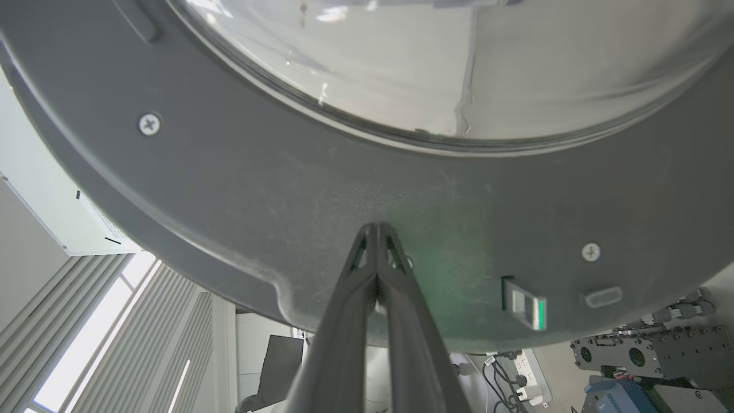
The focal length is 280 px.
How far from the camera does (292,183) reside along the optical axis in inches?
5.06

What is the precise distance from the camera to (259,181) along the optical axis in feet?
0.42

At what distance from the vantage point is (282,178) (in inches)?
5.04

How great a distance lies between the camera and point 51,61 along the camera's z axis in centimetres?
11.6
